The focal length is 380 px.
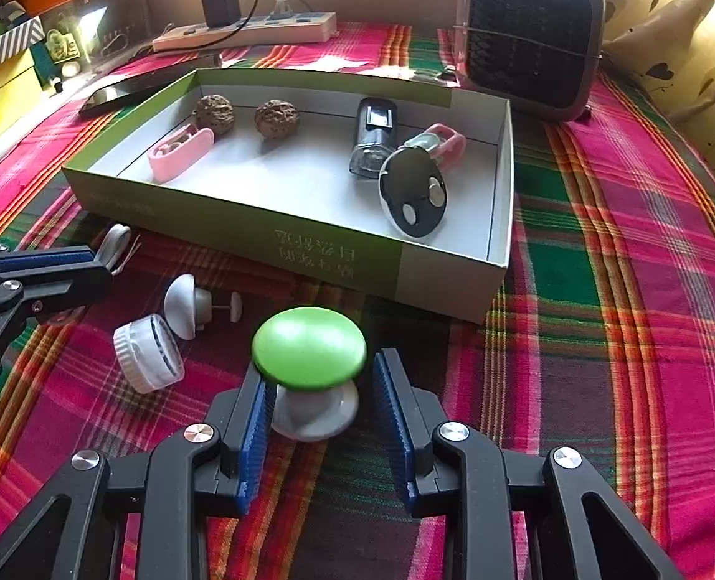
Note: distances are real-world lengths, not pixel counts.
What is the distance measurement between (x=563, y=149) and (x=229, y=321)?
0.250 m

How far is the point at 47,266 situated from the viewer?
11.5 cm

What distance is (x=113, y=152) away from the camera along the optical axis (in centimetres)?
20.4

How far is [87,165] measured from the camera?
18.6cm

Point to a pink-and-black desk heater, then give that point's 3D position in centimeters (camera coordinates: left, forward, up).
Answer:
(532, 32), at (-13.4, 21.1, 18.3)

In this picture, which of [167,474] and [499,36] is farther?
[499,36]

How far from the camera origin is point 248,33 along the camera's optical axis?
38.5 centimetres

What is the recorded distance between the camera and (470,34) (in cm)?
23.6

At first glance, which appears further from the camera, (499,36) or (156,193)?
(499,36)

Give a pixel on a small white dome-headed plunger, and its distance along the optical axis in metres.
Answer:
[190, 308], 0.133 metres

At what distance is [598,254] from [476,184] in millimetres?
79

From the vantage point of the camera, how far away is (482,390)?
0.444 ft

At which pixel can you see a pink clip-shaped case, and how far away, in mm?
[180,144], 215 mm

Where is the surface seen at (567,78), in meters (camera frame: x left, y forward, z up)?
(-0.161, 0.223, 0.152)

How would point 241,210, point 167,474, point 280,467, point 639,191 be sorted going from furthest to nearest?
point 639,191 > point 241,210 > point 280,467 > point 167,474

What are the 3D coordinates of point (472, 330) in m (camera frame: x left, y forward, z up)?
(-0.047, 0.151, -0.017)

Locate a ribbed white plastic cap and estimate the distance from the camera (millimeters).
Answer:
(148, 353), 117 millimeters

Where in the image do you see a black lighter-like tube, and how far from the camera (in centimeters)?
[374,132], 20.0 centimeters

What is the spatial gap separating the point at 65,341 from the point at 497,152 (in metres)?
0.266

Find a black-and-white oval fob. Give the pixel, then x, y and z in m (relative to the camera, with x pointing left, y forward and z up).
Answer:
(415, 200), at (-0.026, 0.170, 0.040)

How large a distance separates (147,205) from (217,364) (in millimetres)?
88

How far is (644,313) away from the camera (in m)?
0.153

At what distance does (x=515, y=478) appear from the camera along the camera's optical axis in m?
0.069
